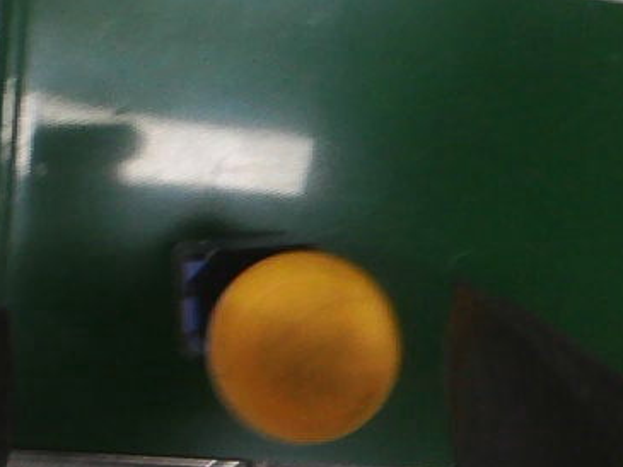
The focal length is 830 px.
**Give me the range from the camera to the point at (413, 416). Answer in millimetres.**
Somewhere near 257 millimetres.

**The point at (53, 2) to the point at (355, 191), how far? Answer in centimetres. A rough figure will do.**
Close to 10 centimetres.

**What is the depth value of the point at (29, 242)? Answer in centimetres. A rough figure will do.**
Depth: 22 centimetres.

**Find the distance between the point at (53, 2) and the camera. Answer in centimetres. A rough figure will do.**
The point at (53, 2) sits about 22 centimetres away.

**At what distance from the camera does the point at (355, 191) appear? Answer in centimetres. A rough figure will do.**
Roughly 25 centimetres from the viewpoint.

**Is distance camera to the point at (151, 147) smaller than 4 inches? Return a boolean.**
false

